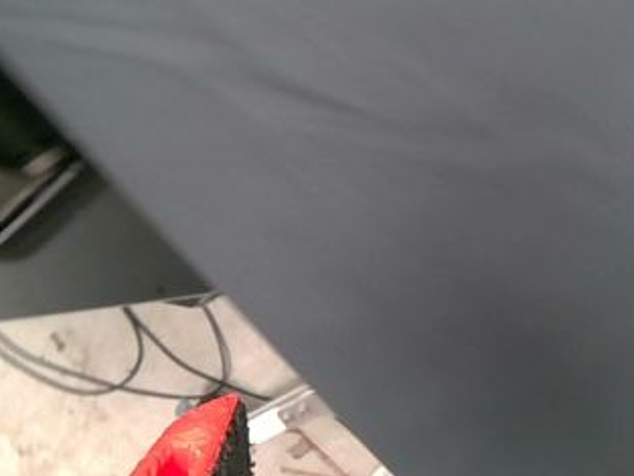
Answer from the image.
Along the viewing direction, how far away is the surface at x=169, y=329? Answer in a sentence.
It's roughly 140.1 centimetres from the lens.

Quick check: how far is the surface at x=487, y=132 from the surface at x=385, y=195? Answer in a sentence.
They're about 4.0 centimetres apart.

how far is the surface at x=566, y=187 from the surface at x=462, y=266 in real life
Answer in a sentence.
I'd say 4.4 centimetres.

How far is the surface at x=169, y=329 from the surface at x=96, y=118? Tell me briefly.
About 116.4 centimetres, straight-line.

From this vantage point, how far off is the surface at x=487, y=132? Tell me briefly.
24.7 centimetres from the camera.

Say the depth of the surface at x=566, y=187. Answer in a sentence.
Its depth is about 24.9 centimetres.

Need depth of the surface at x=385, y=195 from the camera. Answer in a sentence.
It's about 26.1 centimetres away.

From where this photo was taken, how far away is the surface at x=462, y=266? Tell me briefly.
26.6 centimetres from the camera.

